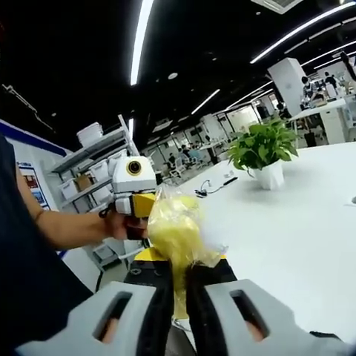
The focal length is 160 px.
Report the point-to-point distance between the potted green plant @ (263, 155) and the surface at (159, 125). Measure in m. Looks like 5.57 meters.
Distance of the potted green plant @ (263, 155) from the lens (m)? Approximately 0.54 meters.
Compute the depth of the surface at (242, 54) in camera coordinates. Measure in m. 2.77 meters, roughly.
